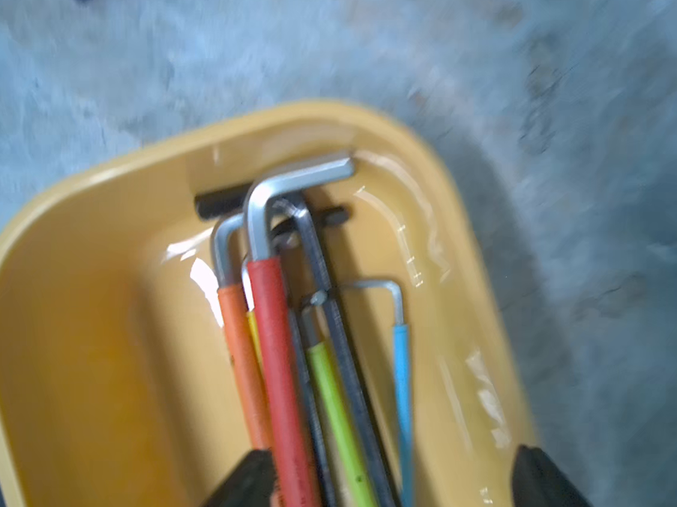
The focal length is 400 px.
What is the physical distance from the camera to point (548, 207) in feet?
0.61

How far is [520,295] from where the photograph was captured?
0.611 feet

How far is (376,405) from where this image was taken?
0.18m

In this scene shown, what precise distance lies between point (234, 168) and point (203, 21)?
0.251 feet

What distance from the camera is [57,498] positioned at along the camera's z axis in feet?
0.47

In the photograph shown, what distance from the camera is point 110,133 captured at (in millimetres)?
198

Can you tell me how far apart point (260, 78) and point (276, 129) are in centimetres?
6.1

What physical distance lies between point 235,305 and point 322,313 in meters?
0.04

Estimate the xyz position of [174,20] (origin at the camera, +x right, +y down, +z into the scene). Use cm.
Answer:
(-7.4, -10.1, 19.5)

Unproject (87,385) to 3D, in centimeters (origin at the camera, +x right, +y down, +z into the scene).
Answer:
(-9.5, 4.7, 16.9)

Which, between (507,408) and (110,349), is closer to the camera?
(507,408)

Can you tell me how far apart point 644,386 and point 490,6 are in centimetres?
18.8

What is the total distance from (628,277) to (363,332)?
5.16 inches

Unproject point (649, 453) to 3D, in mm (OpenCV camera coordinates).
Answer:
(152, 91, 183)

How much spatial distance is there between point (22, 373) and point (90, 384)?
2.5 cm

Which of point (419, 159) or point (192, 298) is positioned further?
point (192, 298)

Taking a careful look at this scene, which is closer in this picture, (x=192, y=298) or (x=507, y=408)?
(x=507, y=408)

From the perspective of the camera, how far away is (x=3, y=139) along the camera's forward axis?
201 millimetres

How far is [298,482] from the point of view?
0.18 metres

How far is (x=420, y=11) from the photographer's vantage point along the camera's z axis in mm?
188

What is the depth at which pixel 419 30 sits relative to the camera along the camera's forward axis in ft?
0.62
